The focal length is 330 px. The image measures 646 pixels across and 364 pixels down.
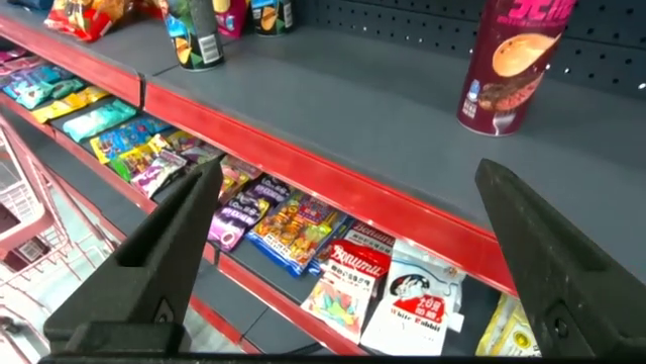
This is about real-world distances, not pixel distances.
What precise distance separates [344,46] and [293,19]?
0.14m

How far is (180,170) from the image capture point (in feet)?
3.00

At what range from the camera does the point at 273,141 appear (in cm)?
34.4

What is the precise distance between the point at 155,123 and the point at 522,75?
108.8cm

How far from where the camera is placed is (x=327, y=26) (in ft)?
1.93

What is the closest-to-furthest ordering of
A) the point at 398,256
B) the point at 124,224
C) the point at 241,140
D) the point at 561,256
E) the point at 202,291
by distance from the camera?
the point at 561,256 → the point at 241,140 → the point at 398,256 → the point at 202,291 → the point at 124,224

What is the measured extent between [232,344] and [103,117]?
0.86 meters

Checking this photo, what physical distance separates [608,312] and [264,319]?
41.86 inches

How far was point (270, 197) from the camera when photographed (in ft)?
2.75

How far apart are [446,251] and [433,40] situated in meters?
0.35

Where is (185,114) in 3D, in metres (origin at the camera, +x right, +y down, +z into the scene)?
(-0.171, -0.085, 0.415)

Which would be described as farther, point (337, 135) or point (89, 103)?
point (89, 103)

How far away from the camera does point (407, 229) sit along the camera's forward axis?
0.939ft

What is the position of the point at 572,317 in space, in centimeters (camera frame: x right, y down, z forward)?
(5.7, 3.1, 7.7)

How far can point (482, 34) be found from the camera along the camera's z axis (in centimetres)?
29.5

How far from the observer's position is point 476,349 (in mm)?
579

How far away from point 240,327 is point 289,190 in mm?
477

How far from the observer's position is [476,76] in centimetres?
31.4

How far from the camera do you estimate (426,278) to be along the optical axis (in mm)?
617

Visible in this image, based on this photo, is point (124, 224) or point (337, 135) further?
point (124, 224)

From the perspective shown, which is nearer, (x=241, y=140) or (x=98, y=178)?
(x=241, y=140)

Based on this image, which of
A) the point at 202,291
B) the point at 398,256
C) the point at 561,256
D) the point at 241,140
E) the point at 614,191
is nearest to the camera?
the point at 561,256

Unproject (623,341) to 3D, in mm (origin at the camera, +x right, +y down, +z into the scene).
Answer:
(58, 30, 65)
